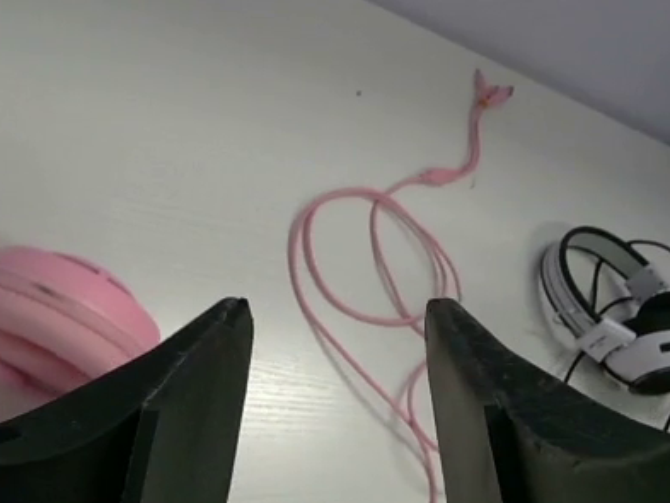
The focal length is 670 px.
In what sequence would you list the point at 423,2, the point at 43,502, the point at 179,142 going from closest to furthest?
the point at 43,502, the point at 179,142, the point at 423,2

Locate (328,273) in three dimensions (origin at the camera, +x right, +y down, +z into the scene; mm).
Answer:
(-5, 17, 522)

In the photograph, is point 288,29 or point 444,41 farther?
point 444,41

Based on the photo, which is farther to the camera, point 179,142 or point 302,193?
point 302,193

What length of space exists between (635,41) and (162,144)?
1.901 feet

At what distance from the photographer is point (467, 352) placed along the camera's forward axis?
0.11m

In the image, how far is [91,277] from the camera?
1.056 ft

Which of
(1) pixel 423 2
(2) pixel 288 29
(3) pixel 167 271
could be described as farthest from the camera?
(1) pixel 423 2

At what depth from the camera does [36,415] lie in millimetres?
86

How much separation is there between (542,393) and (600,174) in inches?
30.92

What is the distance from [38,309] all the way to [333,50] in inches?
16.07

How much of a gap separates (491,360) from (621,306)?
0.68 meters

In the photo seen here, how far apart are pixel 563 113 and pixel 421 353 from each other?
0.43 metres

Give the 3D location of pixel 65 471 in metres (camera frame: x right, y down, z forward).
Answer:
(-0.025, 0.020, 0.062)

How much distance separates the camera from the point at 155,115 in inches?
19.41

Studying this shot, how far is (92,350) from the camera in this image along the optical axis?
309 millimetres

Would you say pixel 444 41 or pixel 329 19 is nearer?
pixel 329 19

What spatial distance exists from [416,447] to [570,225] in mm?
347

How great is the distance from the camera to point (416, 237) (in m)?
0.59

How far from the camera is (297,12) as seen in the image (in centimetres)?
61.9

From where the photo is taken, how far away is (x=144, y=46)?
20.10 inches

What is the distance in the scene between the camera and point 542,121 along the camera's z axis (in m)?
0.78

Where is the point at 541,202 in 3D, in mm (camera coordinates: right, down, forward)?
(224, -54, 715)
